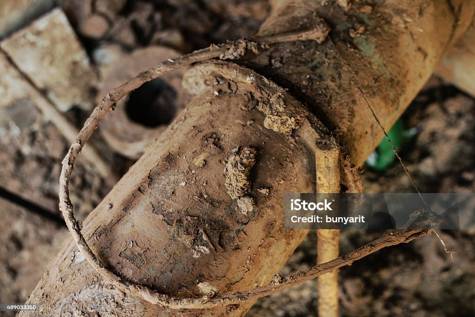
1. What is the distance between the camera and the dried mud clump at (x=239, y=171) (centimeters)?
67.4
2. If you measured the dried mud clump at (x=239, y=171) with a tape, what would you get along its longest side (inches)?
2.6
